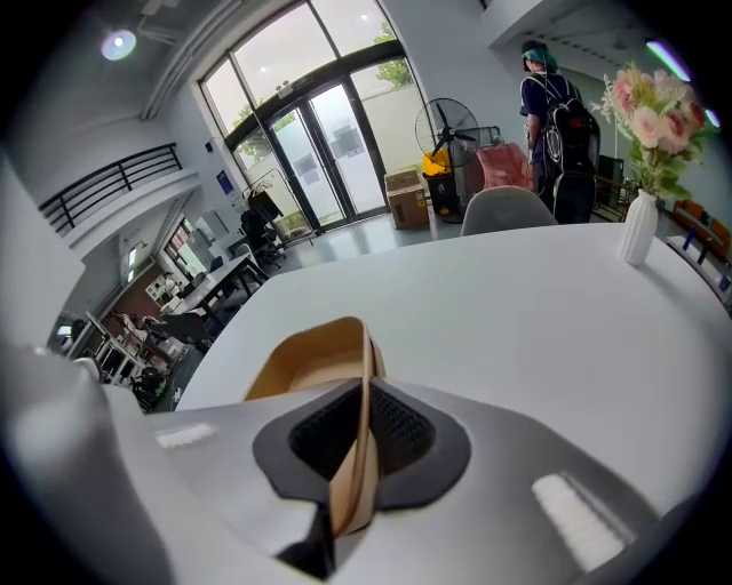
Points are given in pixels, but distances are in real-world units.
Q1. The spot at pixel 373,286 is how far from the spot at pixel 295,248?
A1. 3.655 m

Q2. By how much does the camera's distance to the spot at pixel 295,206 exceed its distance to the spot at pixel 439,330?
A2. 2.994 m

Q3. camera to the spot at pixel 334,290 longer than camera to the spot at pixel 295,248?
A3. no

